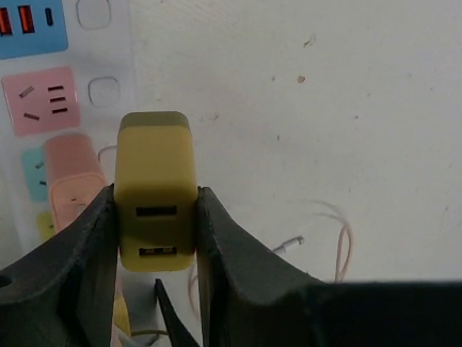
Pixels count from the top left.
[request] Which is more compact in actual size, the yellow plug seen at <154, 190> or the power strip seen at <43, 3>?
[reply] The yellow plug.
[request] Given the power strip seen at <43, 3>, is the yellow plug seen at <154, 190> left or right of it in the image?
[reply] Right.
[request] In the image, should the yellow plug seen at <154, 190> move up or down to reach the power strip seen at <43, 3>?
[reply] Up.
[request] If someone dragged the power strip seen at <43, 3> to the yellow plug seen at <154, 190>, would that drag bring the object closer to the camera or farther from it?
[reply] Closer.
